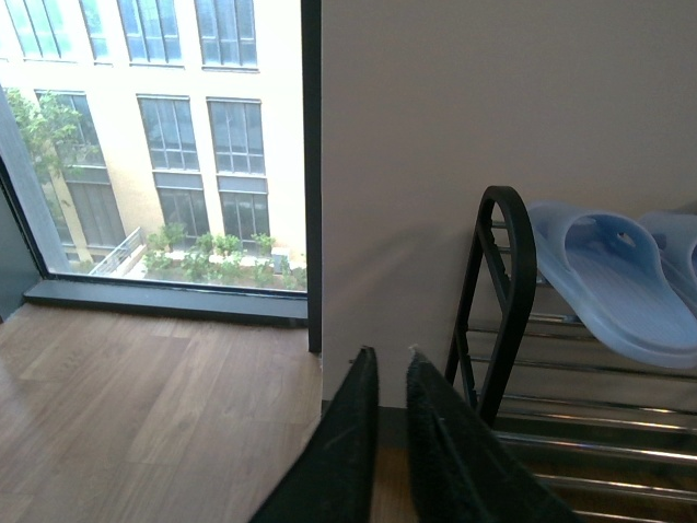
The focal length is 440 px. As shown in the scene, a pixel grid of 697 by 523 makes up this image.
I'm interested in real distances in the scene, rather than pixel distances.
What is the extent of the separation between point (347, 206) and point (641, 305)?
30.7 centimetres

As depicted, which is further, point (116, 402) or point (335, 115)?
point (116, 402)

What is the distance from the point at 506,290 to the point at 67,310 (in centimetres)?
113.3

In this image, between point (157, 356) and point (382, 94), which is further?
point (157, 356)

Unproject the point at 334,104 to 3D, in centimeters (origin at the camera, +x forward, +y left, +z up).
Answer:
(45.5, 1.5, 16.3)

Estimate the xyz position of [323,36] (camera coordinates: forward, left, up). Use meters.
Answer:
(0.423, 0.024, 0.217)

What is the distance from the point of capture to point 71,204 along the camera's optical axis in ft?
3.386

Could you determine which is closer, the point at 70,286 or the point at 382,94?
the point at 382,94

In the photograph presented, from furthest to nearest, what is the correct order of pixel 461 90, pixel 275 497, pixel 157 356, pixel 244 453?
pixel 157 356 → pixel 244 453 → pixel 461 90 → pixel 275 497

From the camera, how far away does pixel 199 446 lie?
2.492 ft

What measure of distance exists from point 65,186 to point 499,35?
99.8 cm

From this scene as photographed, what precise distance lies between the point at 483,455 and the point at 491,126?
0.446 meters

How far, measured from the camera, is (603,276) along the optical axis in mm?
370

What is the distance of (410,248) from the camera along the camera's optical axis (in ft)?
1.760

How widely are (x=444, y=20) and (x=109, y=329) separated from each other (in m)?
0.999

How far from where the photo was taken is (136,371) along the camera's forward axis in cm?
91.7

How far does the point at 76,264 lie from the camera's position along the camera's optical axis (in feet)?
3.712

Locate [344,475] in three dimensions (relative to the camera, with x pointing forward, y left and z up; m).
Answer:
(0.061, 0.001, -0.030)

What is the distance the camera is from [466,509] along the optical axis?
62mm

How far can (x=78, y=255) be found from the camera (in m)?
1.116

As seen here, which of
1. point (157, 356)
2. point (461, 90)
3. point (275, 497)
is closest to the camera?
point (275, 497)

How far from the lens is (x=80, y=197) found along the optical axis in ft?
3.338

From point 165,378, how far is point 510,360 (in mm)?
760
